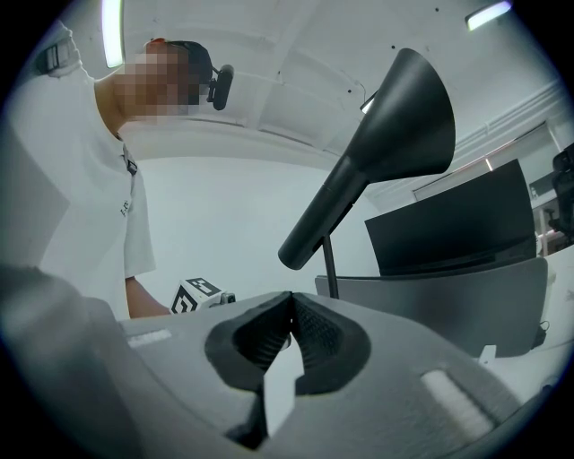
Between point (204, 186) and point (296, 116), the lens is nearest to point (204, 186).
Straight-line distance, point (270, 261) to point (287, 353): 1.02 m.
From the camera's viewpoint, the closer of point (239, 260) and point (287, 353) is point (287, 353).
